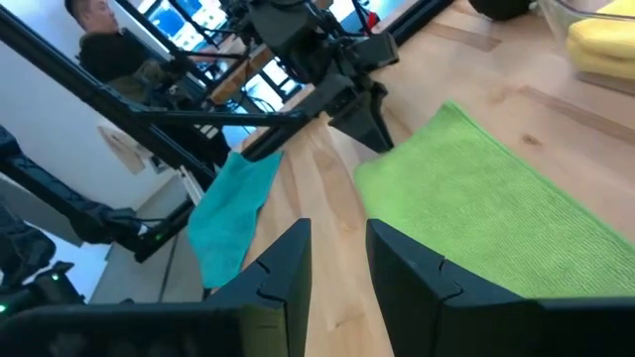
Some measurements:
the green towel at (450,188) left/right of gripper:
Right.
the cloth at (600,40) left-right offset relative to the gripper:
Right by 22 cm.
the cloth at (600,40) approach depth from the fingertips:
18 cm.
